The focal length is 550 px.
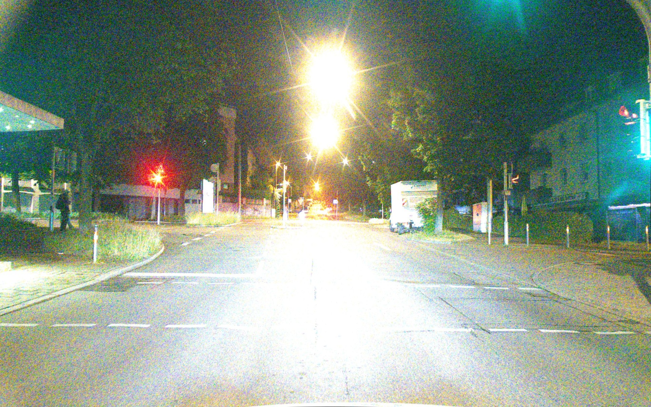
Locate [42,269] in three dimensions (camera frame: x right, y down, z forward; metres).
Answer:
(-6.39, 1.46, 12.11)

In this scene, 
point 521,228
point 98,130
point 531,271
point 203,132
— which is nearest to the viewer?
point 531,271

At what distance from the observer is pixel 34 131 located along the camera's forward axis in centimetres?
1177

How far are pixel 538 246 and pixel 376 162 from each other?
23978 millimetres

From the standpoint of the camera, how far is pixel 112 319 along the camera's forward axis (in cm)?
747

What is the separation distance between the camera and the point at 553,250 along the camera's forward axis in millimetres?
20087

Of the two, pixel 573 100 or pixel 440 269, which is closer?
pixel 440 269

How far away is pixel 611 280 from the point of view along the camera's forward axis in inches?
460

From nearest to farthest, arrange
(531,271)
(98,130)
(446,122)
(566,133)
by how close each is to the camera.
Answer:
(531,271) < (98,130) < (446,122) < (566,133)

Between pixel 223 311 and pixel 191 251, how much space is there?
34.9ft

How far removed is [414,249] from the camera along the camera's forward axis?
2150 centimetres

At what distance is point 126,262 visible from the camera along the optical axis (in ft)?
45.4

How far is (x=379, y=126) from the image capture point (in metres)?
43.0

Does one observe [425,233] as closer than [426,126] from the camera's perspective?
No

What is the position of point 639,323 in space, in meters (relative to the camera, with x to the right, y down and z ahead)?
(4.27, 1.63, 7.58)

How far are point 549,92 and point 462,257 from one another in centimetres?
1377

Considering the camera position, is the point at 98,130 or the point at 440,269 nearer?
the point at 440,269

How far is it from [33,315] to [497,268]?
10.9 m

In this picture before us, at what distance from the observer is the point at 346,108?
4523 centimetres

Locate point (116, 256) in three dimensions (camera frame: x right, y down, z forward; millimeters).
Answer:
(-5714, 1423, 14575)

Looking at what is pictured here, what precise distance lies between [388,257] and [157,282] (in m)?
8.40

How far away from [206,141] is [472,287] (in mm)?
42331

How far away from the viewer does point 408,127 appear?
27785 mm
